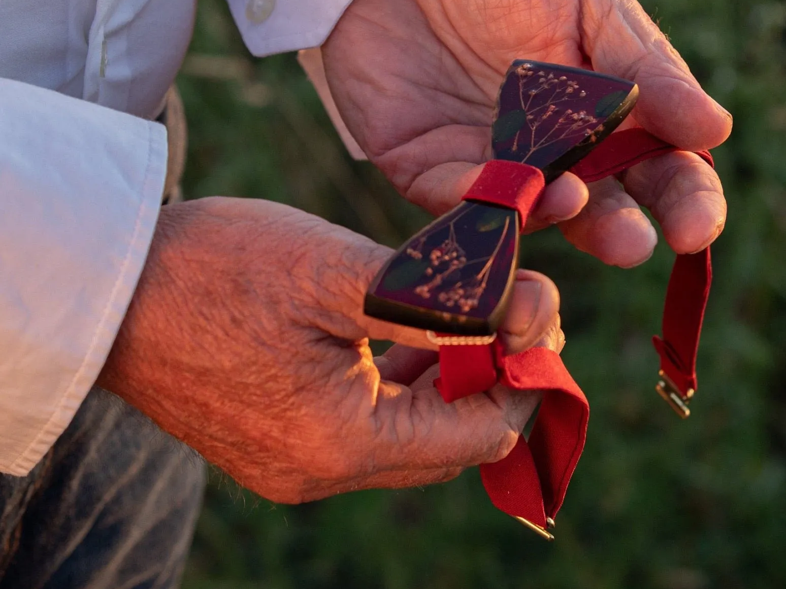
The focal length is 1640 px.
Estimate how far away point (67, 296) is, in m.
0.418
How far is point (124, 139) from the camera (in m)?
0.436
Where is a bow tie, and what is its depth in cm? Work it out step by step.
Location: (486, 266)
Edges: (514, 514), (549, 64)
Apparent size = sqrt((549 - 514)**2 + (514 - 64)**2) = 451 px
Physical size ~ 12.6 cm
Depth = focal length * physical size / apparent size = 1640 * 12.6 / 451 = 45.8 cm
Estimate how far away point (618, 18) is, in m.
0.518
